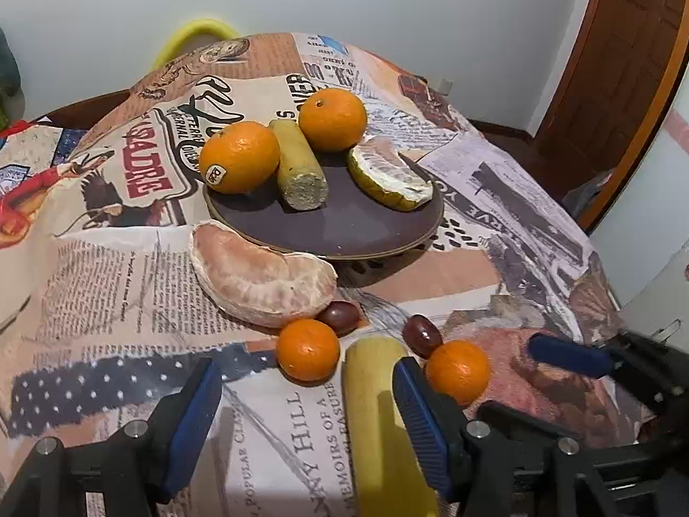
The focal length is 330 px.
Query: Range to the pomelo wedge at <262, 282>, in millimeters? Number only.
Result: 181
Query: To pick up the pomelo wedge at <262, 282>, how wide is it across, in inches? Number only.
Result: 1.7
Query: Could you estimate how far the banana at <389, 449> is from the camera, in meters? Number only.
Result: 0.126
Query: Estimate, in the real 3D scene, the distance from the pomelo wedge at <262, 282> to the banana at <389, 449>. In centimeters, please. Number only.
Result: 10.8
